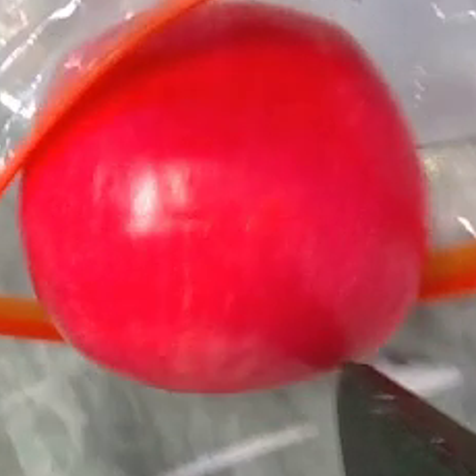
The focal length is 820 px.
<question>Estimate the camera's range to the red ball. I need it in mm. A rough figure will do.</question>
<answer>Approx. 129 millimetres</answer>
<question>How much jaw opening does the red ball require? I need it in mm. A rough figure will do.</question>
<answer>Approx. 72 millimetres</answer>
